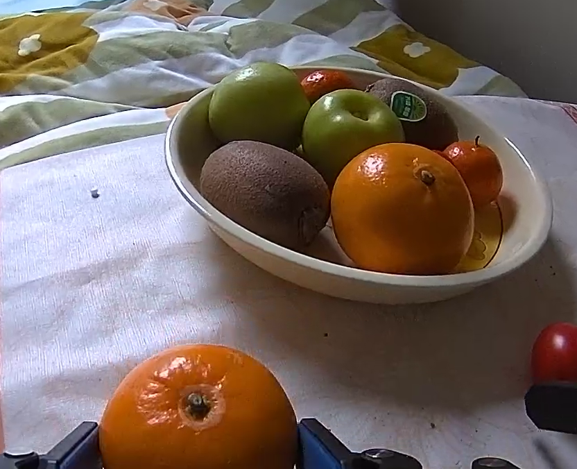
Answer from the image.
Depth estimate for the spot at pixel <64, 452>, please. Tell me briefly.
From the lens, the spot at pixel <64, 452> is about 0.103 meters away.
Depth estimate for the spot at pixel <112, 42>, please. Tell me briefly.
From the lens, the spot at pixel <112, 42> is about 0.767 meters away.
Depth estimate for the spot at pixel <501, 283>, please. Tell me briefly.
From the lens, the spot at pixel <501, 283> is about 0.243 meters away.
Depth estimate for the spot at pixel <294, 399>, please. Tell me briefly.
From the lens, the spot at pixel <294, 399> is about 0.184 meters away.
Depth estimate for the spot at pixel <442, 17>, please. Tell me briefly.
From the lens, the spot at pixel <442, 17> is about 1.203 meters away.
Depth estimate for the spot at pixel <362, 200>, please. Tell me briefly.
From the lens, the spot at pixel <362, 200> is about 0.201 meters away.
